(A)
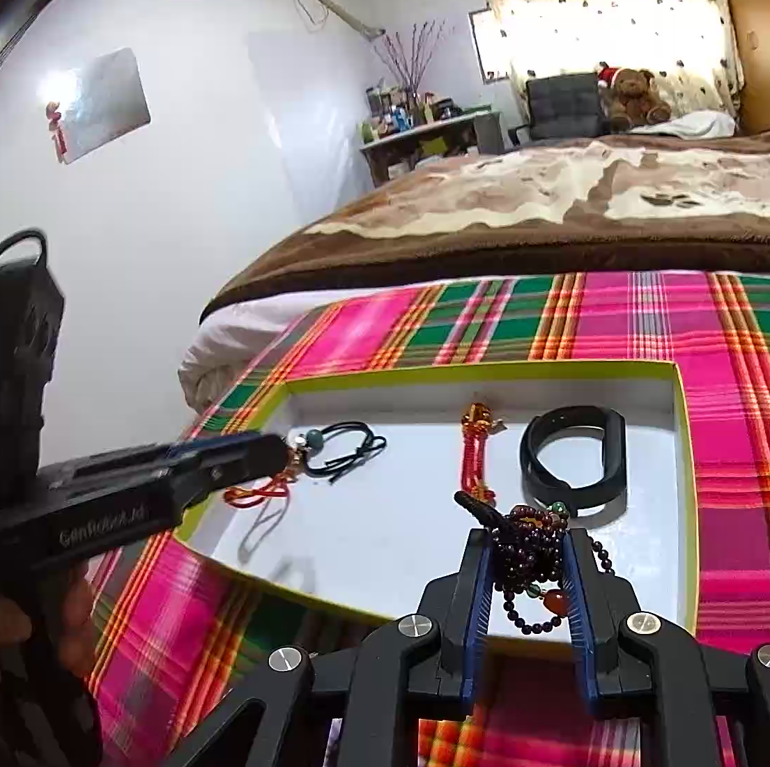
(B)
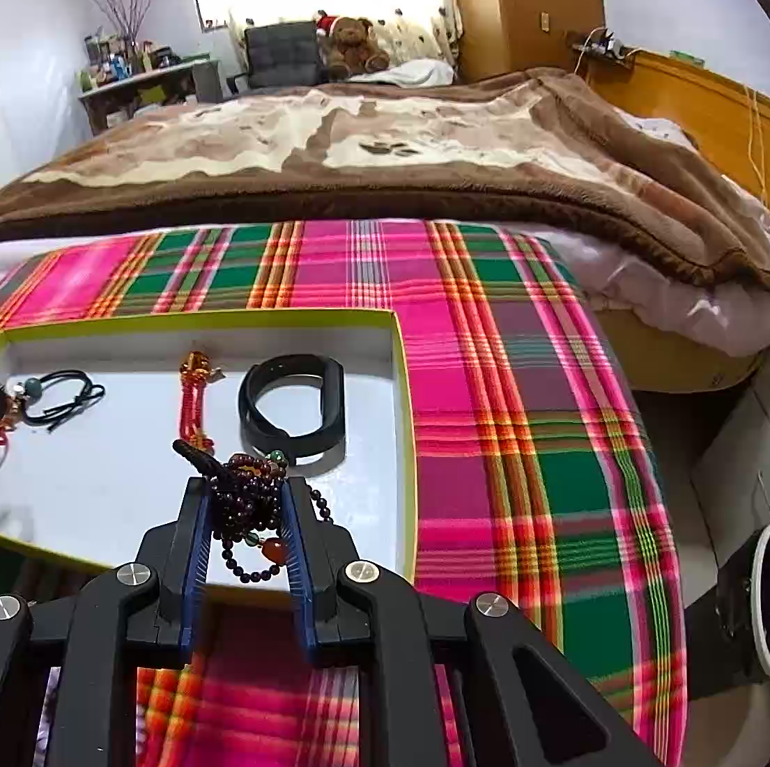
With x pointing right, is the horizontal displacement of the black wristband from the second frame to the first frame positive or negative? Positive.
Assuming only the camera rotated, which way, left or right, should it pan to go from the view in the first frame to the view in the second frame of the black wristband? Right.
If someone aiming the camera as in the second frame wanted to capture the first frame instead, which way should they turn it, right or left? Left.
